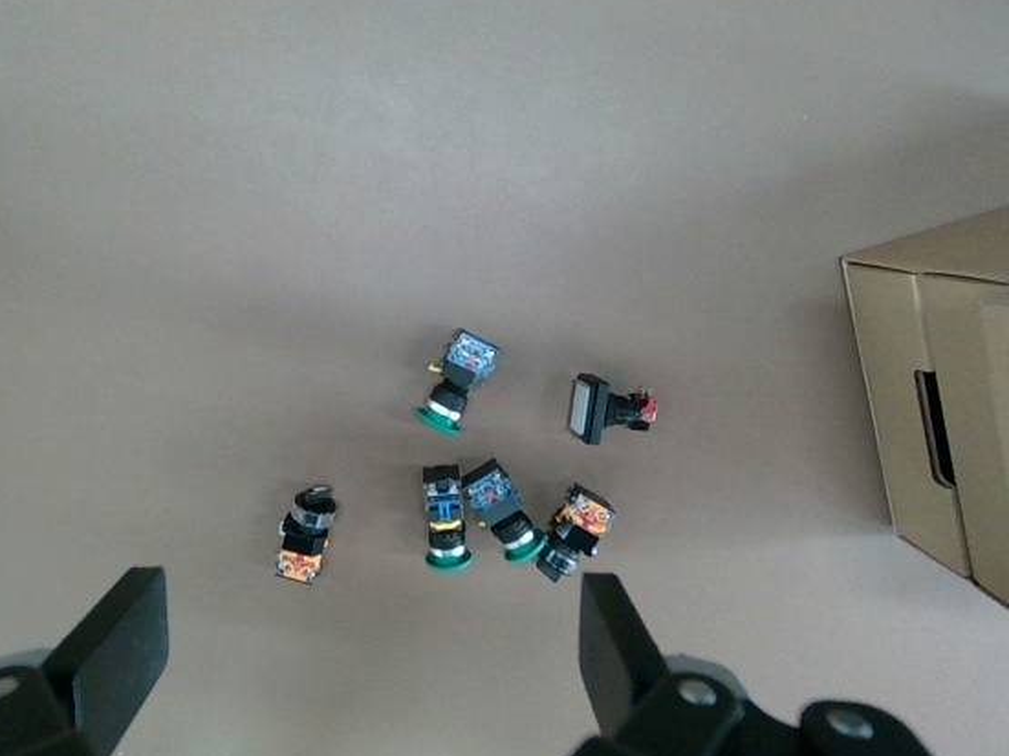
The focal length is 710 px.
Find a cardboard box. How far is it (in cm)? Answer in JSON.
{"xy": [929, 291], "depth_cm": 46.1}
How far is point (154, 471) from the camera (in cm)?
58.3
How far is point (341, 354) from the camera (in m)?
0.568
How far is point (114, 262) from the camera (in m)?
0.556
